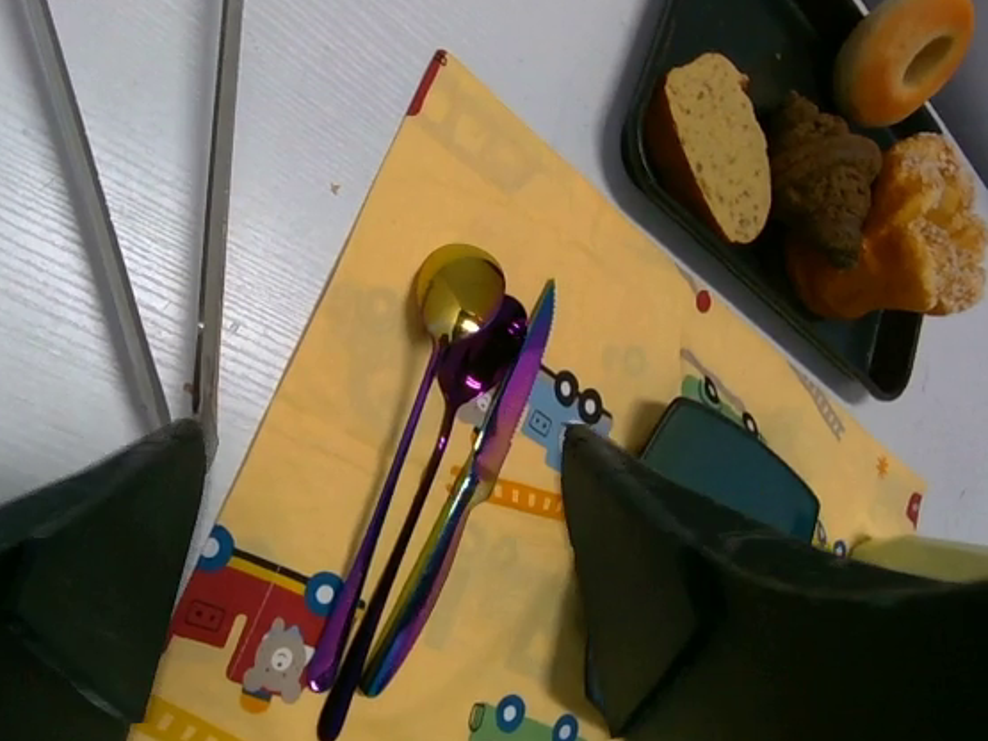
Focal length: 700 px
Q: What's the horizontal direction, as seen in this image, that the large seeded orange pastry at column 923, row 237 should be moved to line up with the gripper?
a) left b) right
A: a) left
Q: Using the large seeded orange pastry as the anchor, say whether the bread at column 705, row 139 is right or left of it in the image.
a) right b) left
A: b) left
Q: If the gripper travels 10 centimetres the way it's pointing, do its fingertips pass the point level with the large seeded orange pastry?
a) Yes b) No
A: b) No
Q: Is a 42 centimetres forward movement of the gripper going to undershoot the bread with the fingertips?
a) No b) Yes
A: a) No
